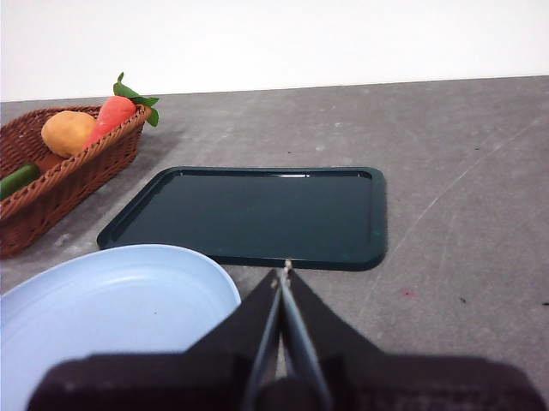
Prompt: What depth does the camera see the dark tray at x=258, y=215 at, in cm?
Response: About 38.5 cm from the camera.

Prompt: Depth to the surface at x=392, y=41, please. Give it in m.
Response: Somewhere near 0.661 m.

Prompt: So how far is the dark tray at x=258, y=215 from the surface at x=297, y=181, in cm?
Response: Close to 7.4 cm.

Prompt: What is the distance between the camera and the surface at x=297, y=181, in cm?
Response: 43.5 cm, roughly.

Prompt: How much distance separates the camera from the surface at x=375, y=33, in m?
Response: Its depth is about 0.659 m.

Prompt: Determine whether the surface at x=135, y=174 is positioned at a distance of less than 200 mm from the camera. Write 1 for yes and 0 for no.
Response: 0

